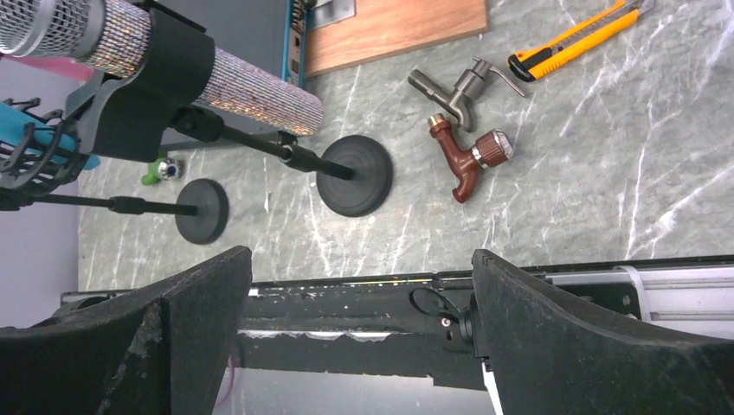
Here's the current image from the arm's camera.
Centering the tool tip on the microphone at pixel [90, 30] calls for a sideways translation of 130 millimetres to the left.
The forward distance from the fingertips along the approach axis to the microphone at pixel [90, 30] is 95 millimetres.
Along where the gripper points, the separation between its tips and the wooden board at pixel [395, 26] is 412 millimetres.
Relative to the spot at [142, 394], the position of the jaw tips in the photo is higher.
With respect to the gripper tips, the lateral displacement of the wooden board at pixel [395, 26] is 33 millimetres to the right.
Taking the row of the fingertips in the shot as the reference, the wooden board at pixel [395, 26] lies above it.
